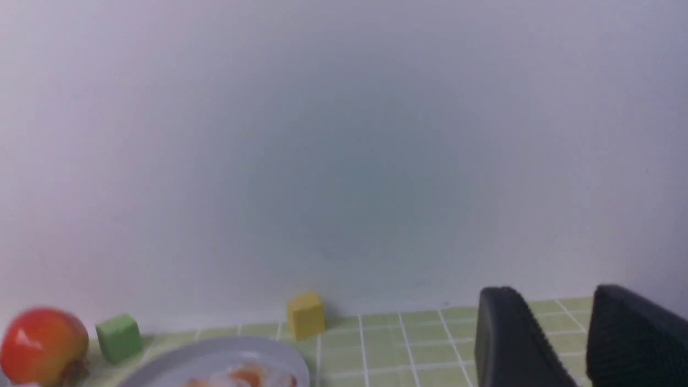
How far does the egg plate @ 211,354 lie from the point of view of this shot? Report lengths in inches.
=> 21.3 inches.
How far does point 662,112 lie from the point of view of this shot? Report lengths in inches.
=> 22.1 inches.
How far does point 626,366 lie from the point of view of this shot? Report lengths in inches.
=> 4.0 inches.
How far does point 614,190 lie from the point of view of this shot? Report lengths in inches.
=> 23.0 inches.
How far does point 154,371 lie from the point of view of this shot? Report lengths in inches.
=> 20.2 inches.
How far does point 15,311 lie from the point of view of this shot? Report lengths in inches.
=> 24.3 inches.
